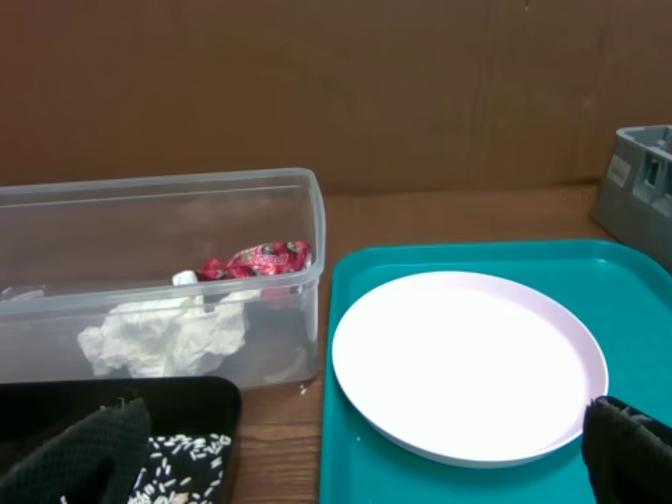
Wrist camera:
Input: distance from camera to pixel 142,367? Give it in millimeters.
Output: 300mm.
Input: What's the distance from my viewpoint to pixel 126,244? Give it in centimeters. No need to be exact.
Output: 44cm.
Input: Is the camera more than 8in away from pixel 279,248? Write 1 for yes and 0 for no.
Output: 1
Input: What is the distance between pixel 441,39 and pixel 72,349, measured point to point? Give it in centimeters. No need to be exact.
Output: 48cm.
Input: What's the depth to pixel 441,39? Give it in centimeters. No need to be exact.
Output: 52cm.
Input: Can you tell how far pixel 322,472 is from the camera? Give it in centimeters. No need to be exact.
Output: 25cm.
